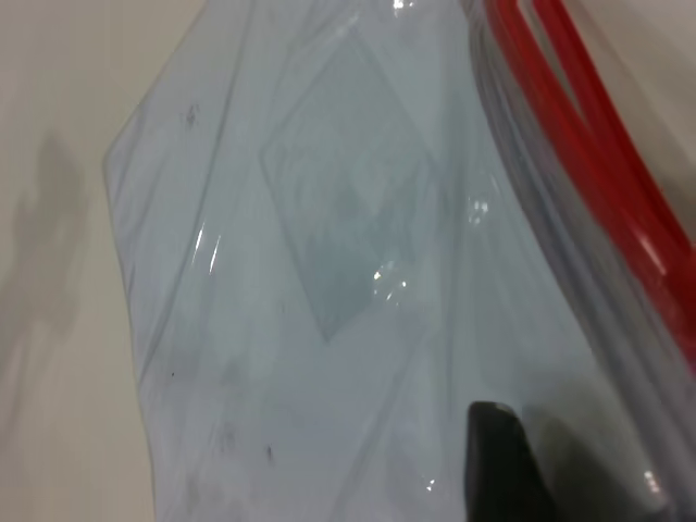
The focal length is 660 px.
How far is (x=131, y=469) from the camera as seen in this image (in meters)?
0.297

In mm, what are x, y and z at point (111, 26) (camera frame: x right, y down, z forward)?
(-136, -142, 395)

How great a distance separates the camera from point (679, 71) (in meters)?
0.145

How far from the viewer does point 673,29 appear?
14.8 centimetres

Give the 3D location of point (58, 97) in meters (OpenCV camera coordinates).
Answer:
(-0.189, -0.113, 0.444)

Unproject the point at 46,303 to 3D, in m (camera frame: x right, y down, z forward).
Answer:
(-0.180, 0.023, 0.406)

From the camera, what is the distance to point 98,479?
1.045 ft

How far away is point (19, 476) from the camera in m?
0.396

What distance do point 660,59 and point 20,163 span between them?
453mm

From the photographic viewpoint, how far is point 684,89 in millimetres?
143

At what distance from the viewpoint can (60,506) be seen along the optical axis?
34.5cm

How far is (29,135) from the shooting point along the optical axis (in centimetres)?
47.6

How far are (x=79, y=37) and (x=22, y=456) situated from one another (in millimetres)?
264

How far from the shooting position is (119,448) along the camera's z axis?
1.012 ft
